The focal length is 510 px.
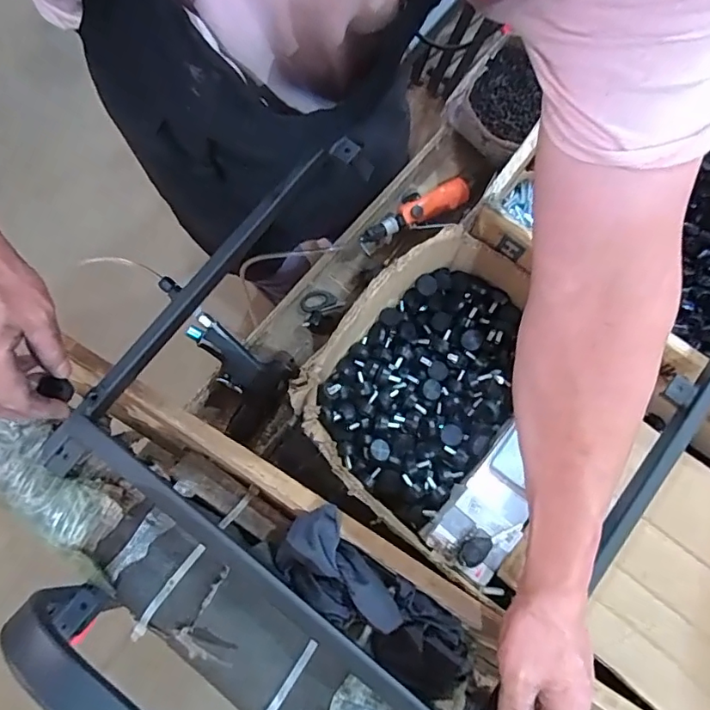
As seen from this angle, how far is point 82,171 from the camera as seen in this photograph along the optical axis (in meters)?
1.542

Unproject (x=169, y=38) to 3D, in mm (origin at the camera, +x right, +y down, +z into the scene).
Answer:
(-120, -206, 332)

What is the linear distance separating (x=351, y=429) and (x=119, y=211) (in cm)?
132.4

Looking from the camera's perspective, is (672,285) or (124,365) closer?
(672,285)

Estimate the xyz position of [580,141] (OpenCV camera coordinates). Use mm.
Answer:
(127, -120, 286)

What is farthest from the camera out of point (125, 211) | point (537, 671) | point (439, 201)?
point (125, 211)

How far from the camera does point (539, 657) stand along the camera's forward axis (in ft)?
1.285

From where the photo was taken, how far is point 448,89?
786 millimetres

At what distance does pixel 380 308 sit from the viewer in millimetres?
694

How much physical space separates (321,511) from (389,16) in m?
0.408

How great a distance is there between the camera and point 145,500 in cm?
51.9

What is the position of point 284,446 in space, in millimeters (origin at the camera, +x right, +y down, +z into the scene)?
(-99, 128, 713)

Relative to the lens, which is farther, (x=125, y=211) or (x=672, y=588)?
(x=125, y=211)

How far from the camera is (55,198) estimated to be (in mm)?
1478

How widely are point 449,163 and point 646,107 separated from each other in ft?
2.003

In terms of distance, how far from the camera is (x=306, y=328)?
0.786m

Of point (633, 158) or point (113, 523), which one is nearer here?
point (633, 158)

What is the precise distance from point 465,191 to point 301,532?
0.567m

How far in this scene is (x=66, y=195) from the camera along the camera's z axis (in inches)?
59.24

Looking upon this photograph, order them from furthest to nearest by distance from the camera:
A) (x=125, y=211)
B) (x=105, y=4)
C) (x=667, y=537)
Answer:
(x=125, y=211)
(x=667, y=537)
(x=105, y=4)

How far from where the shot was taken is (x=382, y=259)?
807mm

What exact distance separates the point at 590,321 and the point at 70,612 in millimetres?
472

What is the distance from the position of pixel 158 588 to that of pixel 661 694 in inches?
19.90
